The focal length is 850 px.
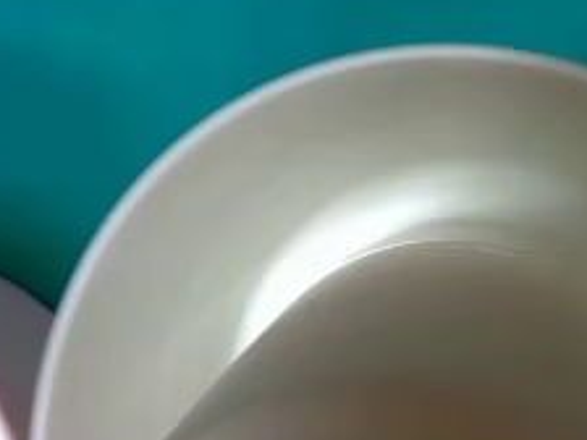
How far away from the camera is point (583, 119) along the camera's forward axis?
11.0 centimetres

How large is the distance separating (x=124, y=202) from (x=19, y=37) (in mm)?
83

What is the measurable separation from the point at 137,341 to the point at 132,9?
0.078 metres

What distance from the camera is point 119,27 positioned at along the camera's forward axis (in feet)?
0.599

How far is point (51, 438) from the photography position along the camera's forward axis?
128mm

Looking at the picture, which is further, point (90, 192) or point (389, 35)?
point (90, 192)

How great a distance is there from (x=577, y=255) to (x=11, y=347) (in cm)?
9.4

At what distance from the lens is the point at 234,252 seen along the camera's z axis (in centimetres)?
14.0

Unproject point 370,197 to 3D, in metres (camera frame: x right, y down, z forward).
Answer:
(0.013, -0.004, 0.137)

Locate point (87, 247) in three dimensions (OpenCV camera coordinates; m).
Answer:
(-0.042, 0.006, 0.185)

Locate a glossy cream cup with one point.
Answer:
(431, 409)

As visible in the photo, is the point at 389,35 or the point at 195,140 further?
the point at 389,35

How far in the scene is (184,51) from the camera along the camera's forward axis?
0.177m

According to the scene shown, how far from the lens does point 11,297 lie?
6.85 inches

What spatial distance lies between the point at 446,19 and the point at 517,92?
50 millimetres

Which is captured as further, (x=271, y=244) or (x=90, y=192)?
(x=90, y=192)

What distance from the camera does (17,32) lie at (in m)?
0.192

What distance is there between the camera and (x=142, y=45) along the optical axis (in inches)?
7.10
